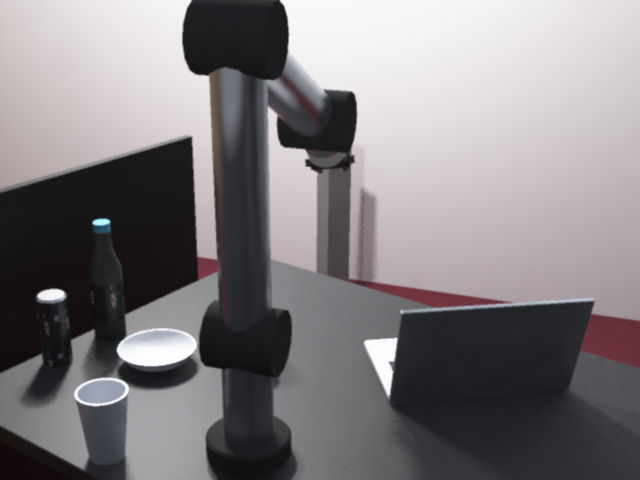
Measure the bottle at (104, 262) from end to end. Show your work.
Real span ≈ 23.7 cm
Opposite edges: (101, 219), (110, 341)
Span in pixels = √((110 − 101)² + (341 − 219)²) = 122 px
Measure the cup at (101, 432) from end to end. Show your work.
Real span ≈ 12.6 cm
Opposite edges: (101, 379), (101, 464)
Span in pixels = 464 − 379 = 85 px
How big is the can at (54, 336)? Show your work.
Real span ≈ 14.0 cm
Opposite edges: (50, 290), (58, 367)
Span in pixels = √((58 − 50)² + (367 − 290)²) = 77 px
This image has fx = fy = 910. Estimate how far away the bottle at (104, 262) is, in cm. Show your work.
Distance = focal length × real span / span in pixels = 910 × 23.7 / 122 = 176.8 cm
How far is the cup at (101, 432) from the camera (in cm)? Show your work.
Distance = focal length × real span / span in pixels = 910 × 12.6 / 85 = 134.9 cm
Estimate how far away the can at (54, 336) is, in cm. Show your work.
Distance = focal length × real span / span in pixels = 910 × 14.0 / 77 = 165.5 cm
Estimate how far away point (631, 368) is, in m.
1.657
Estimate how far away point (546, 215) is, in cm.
368.1
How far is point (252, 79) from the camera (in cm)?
115.2
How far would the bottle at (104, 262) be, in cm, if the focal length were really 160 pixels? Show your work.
Distance = focal length × real span / span in pixels = 160 × 23.7 / 122 = 31.1 cm
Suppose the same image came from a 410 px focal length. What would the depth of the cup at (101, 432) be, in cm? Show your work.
Distance = focal length × real span / span in pixels = 410 × 12.6 / 85 = 60.8 cm
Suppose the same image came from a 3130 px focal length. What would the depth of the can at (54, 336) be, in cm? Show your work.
Distance = focal length × real span / span in pixels = 3130 × 14.0 / 77 = 569.1 cm
